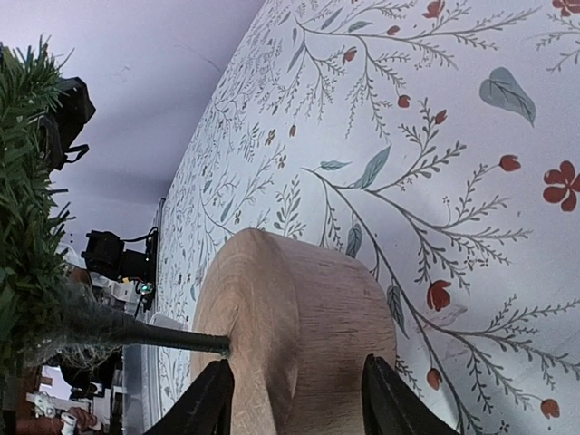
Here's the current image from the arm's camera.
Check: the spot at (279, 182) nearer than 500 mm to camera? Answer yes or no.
Yes
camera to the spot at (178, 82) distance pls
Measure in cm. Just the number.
61.4
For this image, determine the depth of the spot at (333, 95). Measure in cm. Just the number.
20.3
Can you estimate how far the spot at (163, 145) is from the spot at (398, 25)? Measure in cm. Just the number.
65.2
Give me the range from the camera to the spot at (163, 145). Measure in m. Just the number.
0.691
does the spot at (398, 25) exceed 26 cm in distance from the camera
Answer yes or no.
No
